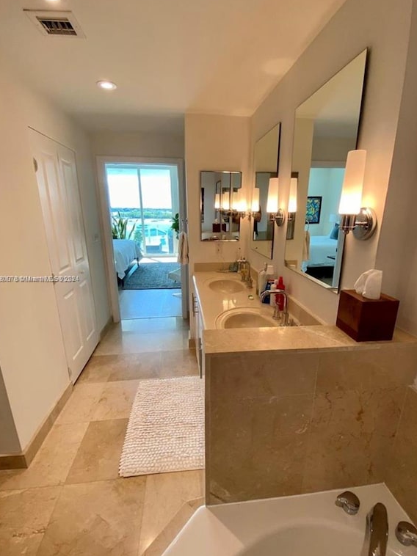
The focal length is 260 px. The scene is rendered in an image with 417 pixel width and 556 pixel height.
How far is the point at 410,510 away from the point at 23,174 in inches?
105

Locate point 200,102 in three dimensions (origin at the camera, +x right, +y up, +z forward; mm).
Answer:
(-66, 1461, 2161)

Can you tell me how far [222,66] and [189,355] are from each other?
2526 mm

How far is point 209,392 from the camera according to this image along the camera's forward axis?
90 cm

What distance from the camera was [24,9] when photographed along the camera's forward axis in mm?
1169

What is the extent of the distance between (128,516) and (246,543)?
2.59ft

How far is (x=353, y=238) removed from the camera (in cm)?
107

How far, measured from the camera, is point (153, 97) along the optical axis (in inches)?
82.0

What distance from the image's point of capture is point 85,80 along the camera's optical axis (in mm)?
1839

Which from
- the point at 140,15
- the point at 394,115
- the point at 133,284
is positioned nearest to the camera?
the point at 394,115

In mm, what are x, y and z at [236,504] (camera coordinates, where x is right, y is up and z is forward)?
(118, -930, 1049)

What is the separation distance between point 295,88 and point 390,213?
3.59ft

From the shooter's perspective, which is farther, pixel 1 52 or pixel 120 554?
pixel 1 52

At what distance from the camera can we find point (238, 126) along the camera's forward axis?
248 centimetres

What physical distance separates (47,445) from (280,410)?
1771mm

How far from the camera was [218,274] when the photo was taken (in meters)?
2.66

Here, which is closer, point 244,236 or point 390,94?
point 390,94

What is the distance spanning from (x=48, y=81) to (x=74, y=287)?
5.33 feet

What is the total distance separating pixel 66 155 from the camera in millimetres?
2442

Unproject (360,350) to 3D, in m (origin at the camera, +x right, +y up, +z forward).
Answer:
(0.55, -0.26, 0.91)

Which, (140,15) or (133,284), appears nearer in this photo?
(140,15)

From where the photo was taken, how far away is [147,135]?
10.5 feet

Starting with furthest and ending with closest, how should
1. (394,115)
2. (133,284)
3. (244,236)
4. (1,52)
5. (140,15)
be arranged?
(133,284) → (244,236) → (1,52) → (140,15) → (394,115)
